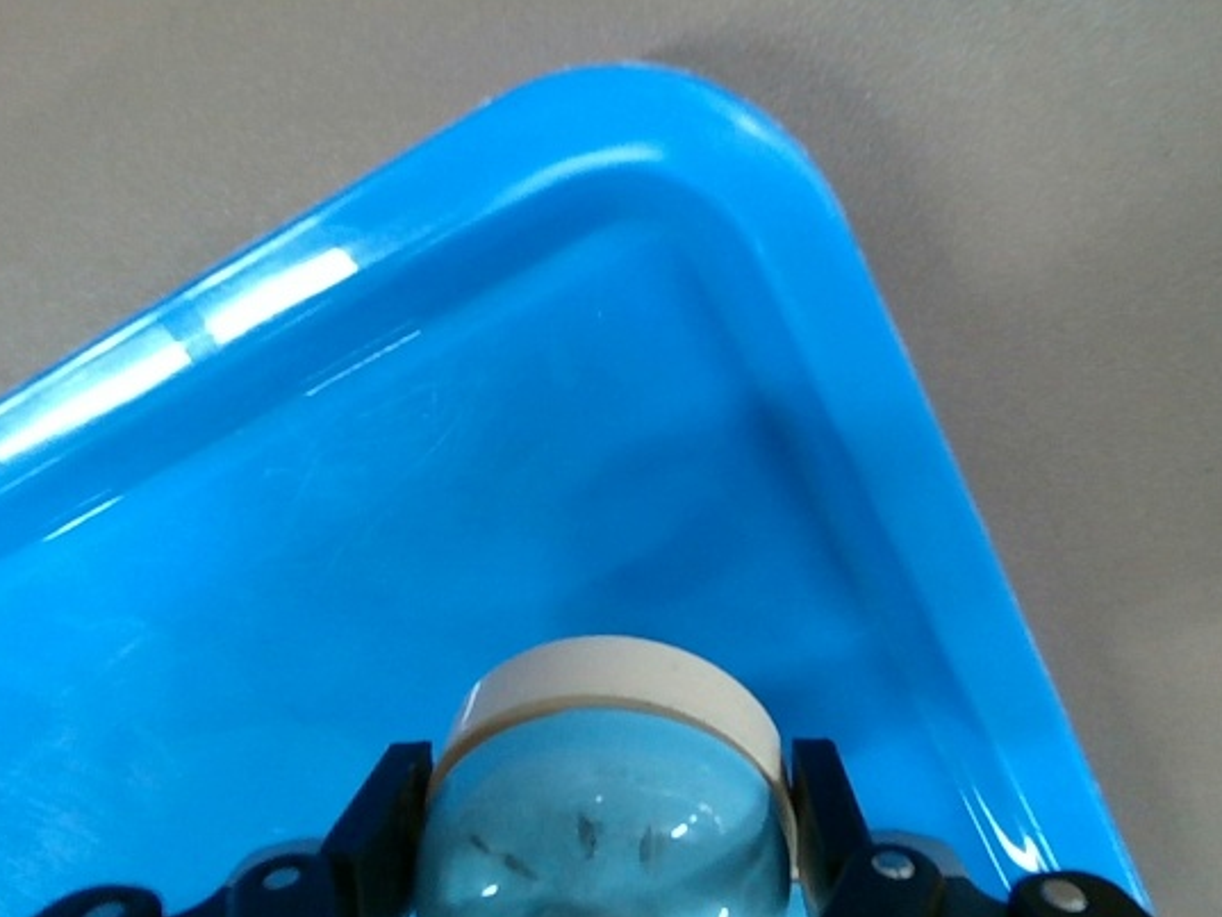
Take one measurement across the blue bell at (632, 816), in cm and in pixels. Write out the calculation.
True size ≈ 5.5 cm
Edge pixels: (426, 816), (795, 816)
Size in the image = 795 − 426 = 369 px
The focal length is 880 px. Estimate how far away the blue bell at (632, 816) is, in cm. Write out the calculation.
Depth = focal length × true size ÷ size in the image = 880 × 5.5 ÷ 369 = 13.1 cm
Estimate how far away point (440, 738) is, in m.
0.199
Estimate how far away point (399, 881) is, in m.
0.133
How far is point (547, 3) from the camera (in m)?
0.151
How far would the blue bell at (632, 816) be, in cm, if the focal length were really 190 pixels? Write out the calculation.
Depth = focal length × true size ÷ size in the image = 190 × 5.5 ÷ 369 = 2.8 cm
